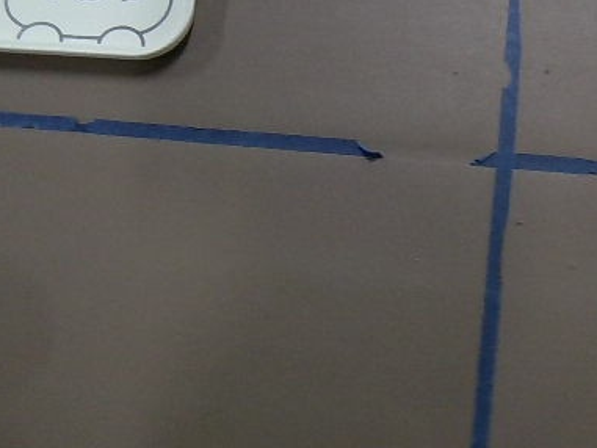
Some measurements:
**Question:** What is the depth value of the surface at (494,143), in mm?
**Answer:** 428 millimeters

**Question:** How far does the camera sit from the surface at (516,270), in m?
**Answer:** 0.415 meters

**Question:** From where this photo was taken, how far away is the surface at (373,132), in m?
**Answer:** 0.438 meters

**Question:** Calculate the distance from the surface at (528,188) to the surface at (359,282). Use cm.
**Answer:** 11.4 centimeters

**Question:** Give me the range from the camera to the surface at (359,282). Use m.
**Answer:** 0.425 meters

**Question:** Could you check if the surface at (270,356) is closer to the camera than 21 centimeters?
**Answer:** no

